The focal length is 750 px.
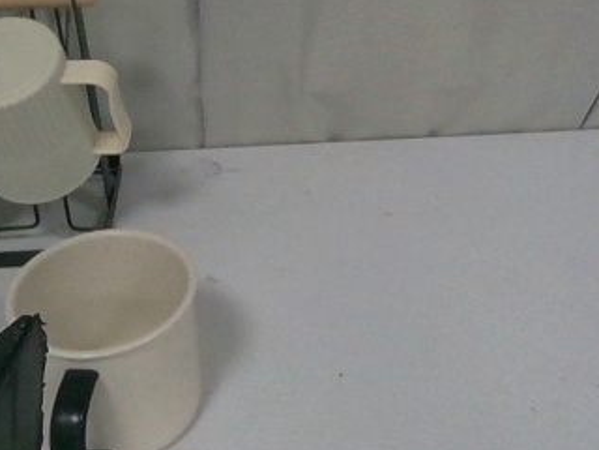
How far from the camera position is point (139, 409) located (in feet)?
1.218

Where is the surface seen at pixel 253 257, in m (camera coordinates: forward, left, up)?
(0.531, 0.033, -0.022)

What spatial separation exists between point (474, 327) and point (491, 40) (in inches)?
9.70

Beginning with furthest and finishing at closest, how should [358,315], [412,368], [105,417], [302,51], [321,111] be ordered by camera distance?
1. [321,111]
2. [302,51]
3. [358,315]
4. [412,368]
5. [105,417]

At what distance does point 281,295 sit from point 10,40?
23.5 cm

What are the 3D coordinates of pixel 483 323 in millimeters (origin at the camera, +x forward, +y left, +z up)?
(483, -115, -61)

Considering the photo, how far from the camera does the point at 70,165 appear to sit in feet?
1.554

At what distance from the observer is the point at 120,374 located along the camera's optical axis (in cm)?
35.0

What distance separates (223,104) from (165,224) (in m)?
0.120

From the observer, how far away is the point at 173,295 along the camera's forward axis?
412 millimetres

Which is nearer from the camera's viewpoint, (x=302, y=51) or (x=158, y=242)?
(x=158, y=242)

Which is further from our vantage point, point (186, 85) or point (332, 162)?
point (332, 162)

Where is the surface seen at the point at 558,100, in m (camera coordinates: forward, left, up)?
(0.648, -0.224, 0.108)

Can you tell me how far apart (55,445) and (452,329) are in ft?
0.826

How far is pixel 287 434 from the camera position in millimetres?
412

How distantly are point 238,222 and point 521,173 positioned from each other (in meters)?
0.239

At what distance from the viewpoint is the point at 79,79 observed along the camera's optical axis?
0.430 m

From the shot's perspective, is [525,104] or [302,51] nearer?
[302,51]

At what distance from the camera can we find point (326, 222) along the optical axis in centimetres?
56.7

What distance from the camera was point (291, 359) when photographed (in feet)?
1.497

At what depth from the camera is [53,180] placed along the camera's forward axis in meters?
0.473

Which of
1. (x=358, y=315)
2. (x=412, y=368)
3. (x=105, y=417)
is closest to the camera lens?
(x=105, y=417)

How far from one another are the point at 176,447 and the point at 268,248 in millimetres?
175
